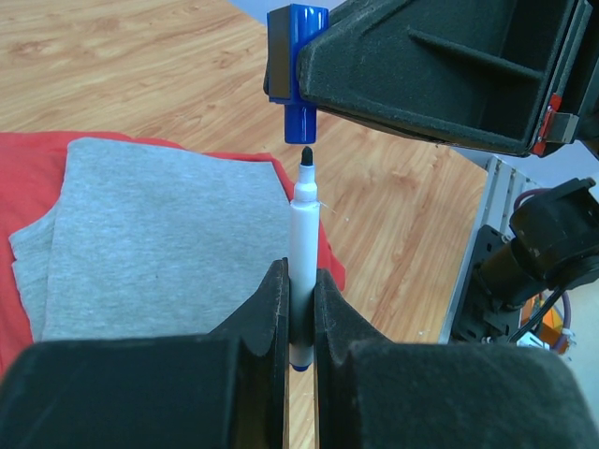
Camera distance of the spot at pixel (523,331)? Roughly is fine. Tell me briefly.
The spot at pixel (523,331) has a depth from the camera of 361 mm.
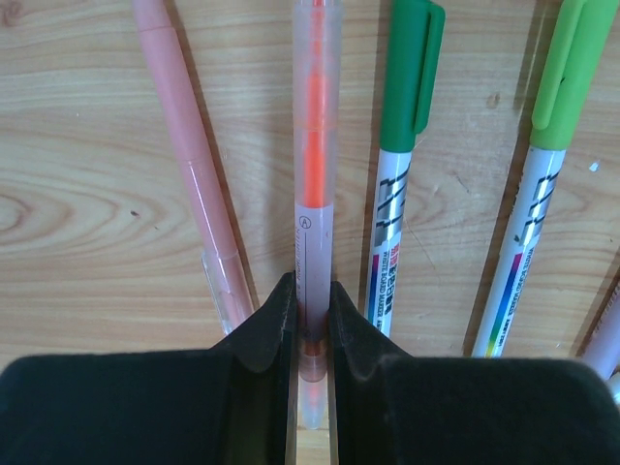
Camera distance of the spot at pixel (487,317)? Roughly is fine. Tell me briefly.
The spot at pixel (487,317) has a depth from the camera of 143 mm.
